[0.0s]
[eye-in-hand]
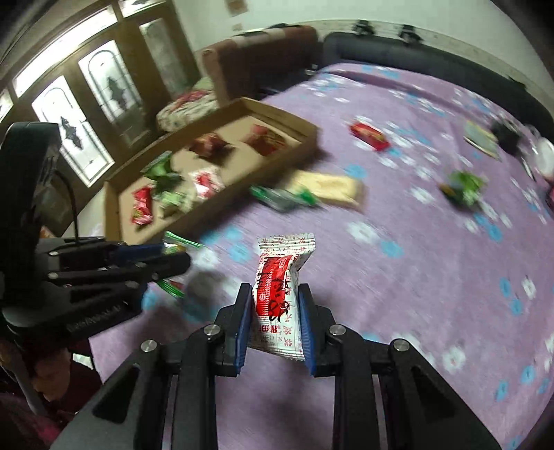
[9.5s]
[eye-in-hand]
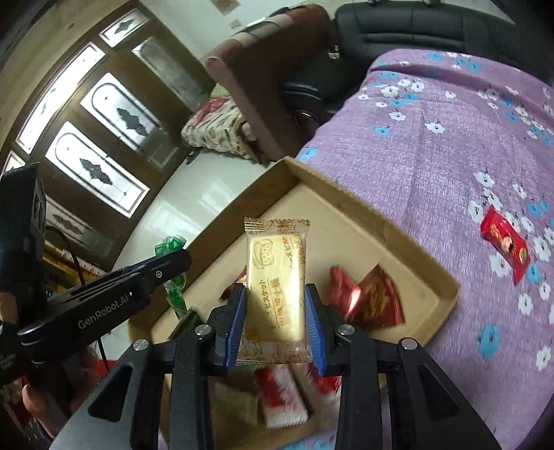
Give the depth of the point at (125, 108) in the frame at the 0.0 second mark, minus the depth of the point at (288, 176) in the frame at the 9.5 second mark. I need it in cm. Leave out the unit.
171.6
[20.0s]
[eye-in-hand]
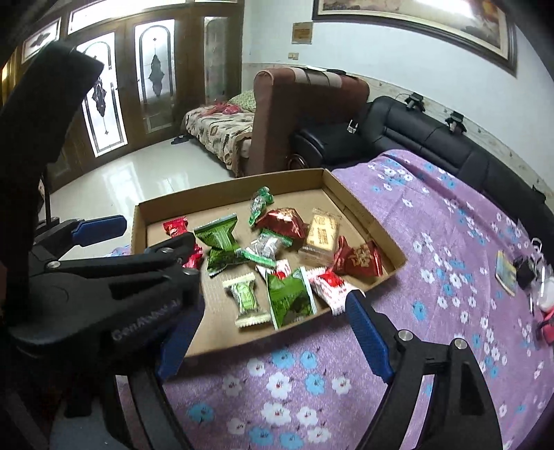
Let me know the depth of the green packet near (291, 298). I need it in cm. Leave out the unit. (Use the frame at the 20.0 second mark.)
17.7
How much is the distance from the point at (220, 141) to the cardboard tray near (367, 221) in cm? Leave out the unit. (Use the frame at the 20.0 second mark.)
168.5
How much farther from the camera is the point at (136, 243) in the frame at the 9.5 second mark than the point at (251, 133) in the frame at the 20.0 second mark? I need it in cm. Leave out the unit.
82.1
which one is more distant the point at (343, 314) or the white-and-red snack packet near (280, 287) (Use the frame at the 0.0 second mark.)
point at (343, 314)
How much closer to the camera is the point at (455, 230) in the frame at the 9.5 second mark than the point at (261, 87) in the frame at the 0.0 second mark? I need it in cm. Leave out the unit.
101.1
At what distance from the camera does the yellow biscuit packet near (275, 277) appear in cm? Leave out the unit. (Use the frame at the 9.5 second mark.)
12.3
